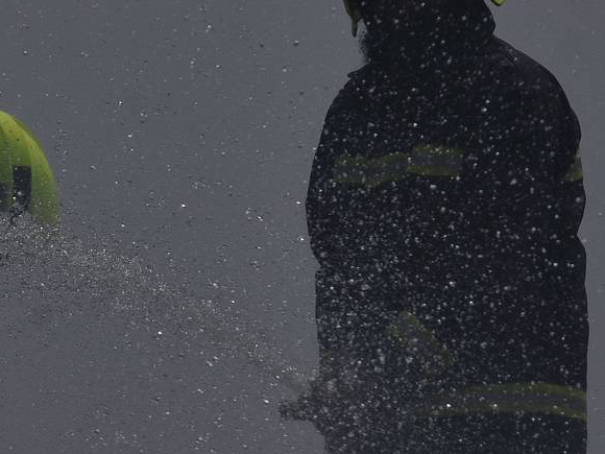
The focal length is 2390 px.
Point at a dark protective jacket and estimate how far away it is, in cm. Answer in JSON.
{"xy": [456, 238], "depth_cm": 454.1}
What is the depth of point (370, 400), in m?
4.601
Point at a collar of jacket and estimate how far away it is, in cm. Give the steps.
Pixel: (431, 38)
Opposite edges: (364, 53), (492, 23)
Span in the image = √((492 - 364)² + (53 - 23)²) = 131 px
Real span ≈ 25.6 cm
Depth = focal length × real span / span in the image = 2390 × 25.6 / 131 = 467.1 cm
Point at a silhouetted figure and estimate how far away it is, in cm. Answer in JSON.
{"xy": [455, 313], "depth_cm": 456.1}
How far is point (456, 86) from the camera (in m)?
4.583
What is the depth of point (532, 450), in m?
4.507
